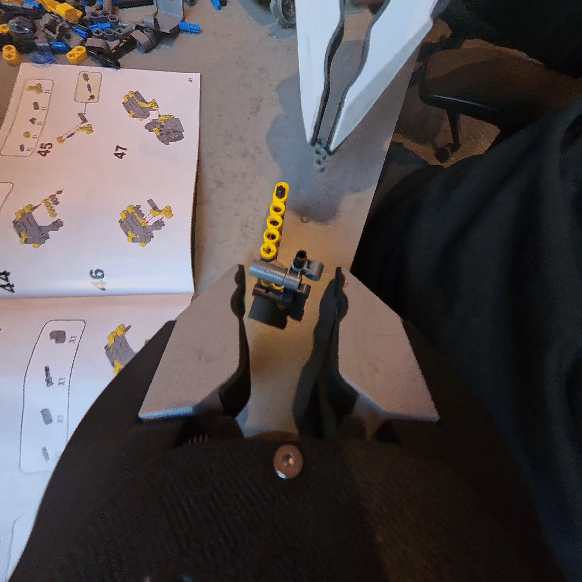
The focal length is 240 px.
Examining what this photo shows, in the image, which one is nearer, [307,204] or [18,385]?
[18,385]

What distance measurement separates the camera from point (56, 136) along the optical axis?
16.5 cm

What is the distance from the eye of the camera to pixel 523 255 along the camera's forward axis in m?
0.123

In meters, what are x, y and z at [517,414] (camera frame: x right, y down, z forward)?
(0.103, 0.056, 0.111)

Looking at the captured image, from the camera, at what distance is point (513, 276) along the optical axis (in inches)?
4.85

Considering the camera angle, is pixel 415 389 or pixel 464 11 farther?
pixel 464 11

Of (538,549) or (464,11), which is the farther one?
(464,11)

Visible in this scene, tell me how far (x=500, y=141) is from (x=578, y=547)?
37.9 cm

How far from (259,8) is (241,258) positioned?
0.798ft

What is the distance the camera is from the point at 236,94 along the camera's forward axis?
0.639 ft

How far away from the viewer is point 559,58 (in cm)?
24.4

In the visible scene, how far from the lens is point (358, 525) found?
0.137ft

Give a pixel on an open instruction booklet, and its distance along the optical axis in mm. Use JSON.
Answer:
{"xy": [94, 188], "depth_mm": 152}

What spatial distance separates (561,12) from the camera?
0.211 m

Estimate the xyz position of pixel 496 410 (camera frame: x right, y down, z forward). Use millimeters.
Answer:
(98, 57, 117)

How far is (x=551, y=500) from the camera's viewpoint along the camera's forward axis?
10.1cm

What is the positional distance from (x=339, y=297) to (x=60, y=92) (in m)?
0.248

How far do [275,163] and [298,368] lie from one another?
0.147 metres
